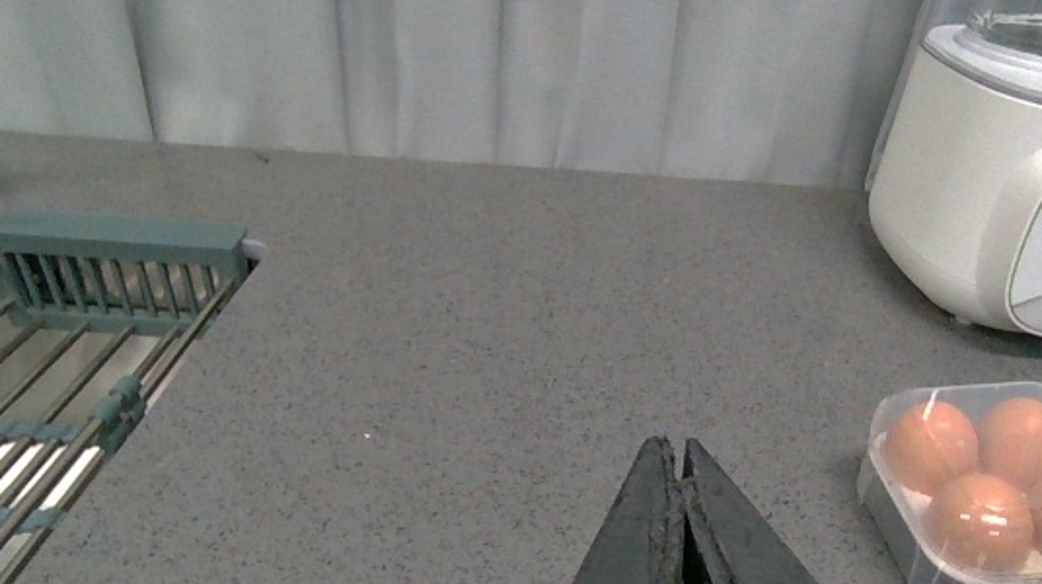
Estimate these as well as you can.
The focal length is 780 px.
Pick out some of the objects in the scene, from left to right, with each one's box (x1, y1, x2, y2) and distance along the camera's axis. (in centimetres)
1. brown egg: [882, 401, 978, 494]; 36.1 cm
2. brown egg: [923, 473, 1032, 572]; 32.0 cm

